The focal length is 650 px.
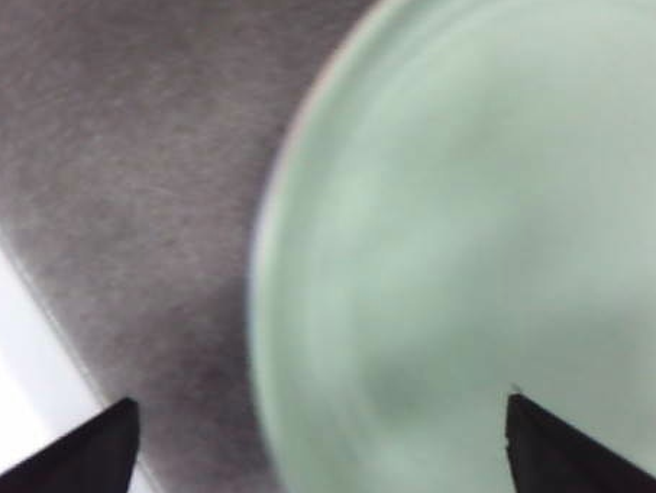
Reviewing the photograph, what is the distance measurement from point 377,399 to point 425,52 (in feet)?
0.305

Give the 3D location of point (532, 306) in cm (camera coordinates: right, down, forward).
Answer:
(6.1, 1.8, 19.4)

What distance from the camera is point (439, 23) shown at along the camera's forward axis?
0.157 meters

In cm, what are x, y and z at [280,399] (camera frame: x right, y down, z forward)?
(-1.2, 3.8, 16.1)

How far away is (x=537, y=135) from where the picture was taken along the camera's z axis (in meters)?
0.186

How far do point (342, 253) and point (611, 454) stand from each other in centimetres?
8.9

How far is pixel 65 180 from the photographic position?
6.64 inches

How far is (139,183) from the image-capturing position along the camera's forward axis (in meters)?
0.172

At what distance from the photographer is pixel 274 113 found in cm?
17.8

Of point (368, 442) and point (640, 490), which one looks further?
point (368, 442)

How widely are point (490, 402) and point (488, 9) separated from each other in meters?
0.110

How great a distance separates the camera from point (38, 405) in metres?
0.174

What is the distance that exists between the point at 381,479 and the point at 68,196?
0.114 m

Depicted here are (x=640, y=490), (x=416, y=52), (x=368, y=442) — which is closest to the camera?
(x=640, y=490)

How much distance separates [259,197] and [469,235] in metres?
0.060

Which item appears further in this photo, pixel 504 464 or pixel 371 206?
pixel 504 464

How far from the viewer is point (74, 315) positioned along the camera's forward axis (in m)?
0.173

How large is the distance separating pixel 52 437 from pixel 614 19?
0.190 m

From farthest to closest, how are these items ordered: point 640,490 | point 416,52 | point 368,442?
point 368,442 → point 416,52 → point 640,490

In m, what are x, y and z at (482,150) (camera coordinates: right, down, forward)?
(0.043, -0.027, 0.182)

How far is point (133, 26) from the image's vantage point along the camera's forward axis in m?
0.168

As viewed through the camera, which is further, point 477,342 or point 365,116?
point 477,342

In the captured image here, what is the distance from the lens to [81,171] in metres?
0.169
